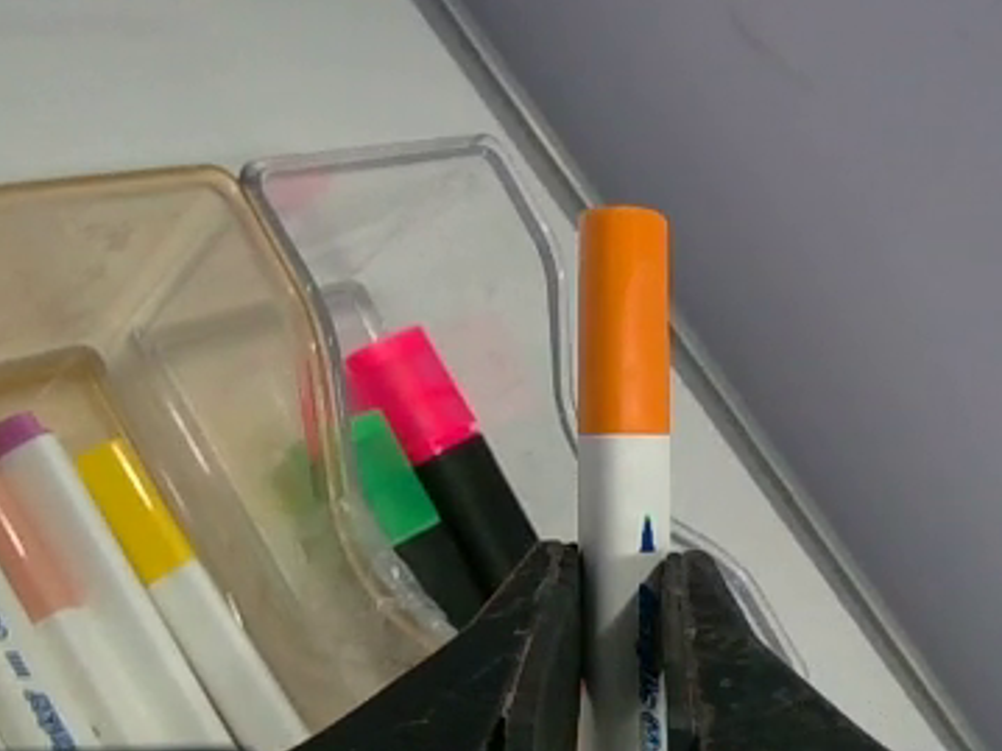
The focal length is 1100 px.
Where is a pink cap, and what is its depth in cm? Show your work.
Location: (400, 378)
Edge pixels: (375, 340), (437, 453)
Span in the image = √((437 - 375)² + (453 - 340)²) = 129 px
True span ≈ 3.4 cm
Distance = focal length × true span / span in the image = 1100 × 3.4 / 129 = 29.0 cm
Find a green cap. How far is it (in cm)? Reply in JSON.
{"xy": [400, 481], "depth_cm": 26.8}
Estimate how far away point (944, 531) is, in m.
0.459
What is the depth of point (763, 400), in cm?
46.8
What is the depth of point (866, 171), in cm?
40.6
